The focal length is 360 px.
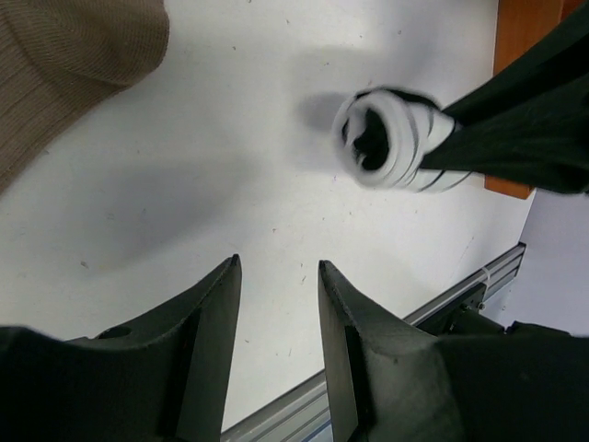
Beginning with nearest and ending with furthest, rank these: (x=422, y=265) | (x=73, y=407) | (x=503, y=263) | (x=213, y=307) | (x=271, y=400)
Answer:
(x=73, y=407) < (x=213, y=307) < (x=271, y=400) < (x=422, y=265) < (x=503, y=263)

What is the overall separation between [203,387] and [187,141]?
118 mm

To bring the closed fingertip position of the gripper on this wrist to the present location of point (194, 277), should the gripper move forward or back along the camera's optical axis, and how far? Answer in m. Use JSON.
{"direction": "forward", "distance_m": 0.051}

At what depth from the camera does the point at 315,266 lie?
27.1 cm

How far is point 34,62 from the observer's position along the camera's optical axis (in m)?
0.120

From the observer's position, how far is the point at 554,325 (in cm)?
67.6

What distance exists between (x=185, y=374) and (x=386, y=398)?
4.2 centimetres

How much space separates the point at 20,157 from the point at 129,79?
47 millimetres

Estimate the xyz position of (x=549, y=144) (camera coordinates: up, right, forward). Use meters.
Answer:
(0.036, 0.115, 0.160)

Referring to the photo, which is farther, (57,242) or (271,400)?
(271,400)

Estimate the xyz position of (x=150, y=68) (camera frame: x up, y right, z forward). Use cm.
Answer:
(5.7, -5.2, 13.1)

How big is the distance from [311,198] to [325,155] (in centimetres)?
3.0

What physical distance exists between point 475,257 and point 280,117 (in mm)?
427

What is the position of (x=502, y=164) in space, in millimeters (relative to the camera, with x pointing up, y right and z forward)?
(30, 106, 181)

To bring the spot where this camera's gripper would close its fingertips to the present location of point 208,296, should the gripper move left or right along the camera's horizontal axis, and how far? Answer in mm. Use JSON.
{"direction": "left", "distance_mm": 18}

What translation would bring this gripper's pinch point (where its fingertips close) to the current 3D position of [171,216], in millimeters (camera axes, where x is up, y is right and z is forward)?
(21, -55, 30)

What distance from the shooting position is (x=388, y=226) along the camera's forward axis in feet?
1.055

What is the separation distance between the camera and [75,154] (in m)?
0.142

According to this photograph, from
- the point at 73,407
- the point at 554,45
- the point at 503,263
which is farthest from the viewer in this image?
the point at 503,263

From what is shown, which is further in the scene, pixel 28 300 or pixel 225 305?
pixel 28 300

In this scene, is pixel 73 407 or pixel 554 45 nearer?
pixel 73 407

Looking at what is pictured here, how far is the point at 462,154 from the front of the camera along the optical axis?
178 mm

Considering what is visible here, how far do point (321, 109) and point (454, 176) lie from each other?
0.285 feet

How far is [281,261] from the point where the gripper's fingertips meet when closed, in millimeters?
94

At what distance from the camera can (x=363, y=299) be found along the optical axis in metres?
0.100

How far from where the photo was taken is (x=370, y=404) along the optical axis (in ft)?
0.190

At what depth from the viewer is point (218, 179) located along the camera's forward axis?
18.9 centimetres
